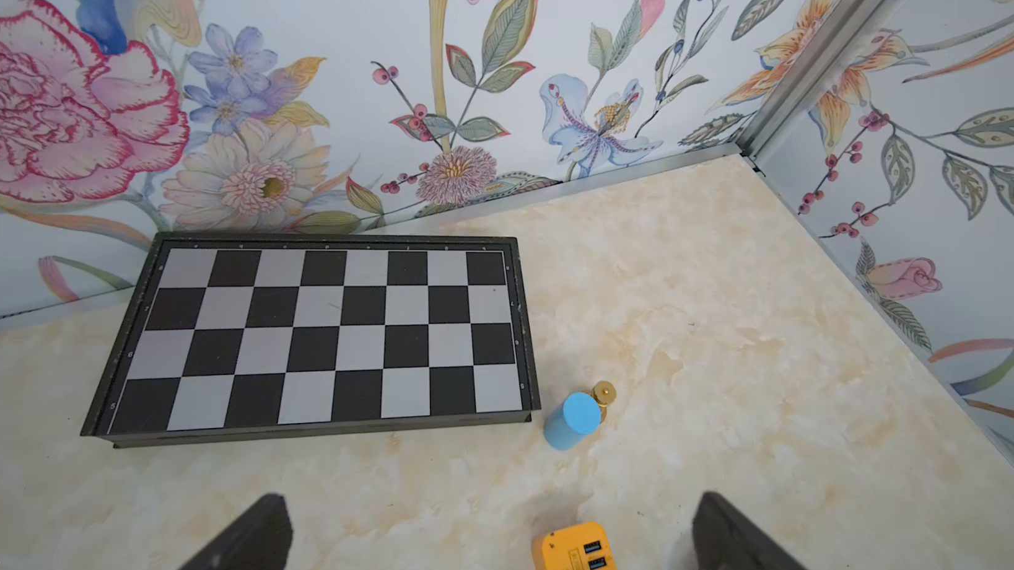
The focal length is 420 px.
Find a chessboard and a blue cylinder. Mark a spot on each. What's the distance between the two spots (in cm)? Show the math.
Chessboard: pixel (282, 333), depth: about 32.9 cm
Blue cylinder: pixel (575, 419), depth: about 30.9 cm
Difference across the image: about 23.4 cm
Depth difference = 32.9 - 30.9 = 2.0 cm
Distance = sqrt(difference across the image^2 + depth difference^2) = sqrt(23.4^2 + 2.0^2) = 23.5 cm
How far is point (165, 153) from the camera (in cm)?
30.7
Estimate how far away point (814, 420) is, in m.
0.400
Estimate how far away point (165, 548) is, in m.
0.283
